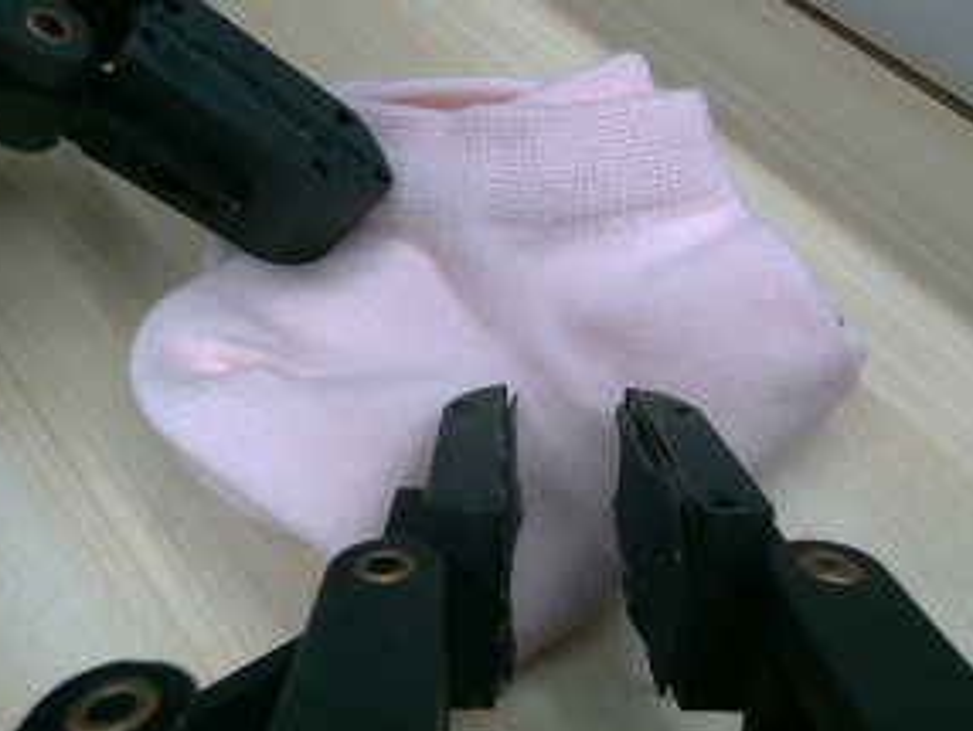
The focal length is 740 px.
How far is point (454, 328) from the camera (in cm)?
10.3
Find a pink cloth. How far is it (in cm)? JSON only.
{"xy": [559, 266], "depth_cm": 11.2}
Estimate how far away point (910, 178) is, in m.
0.147
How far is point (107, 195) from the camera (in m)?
0.143
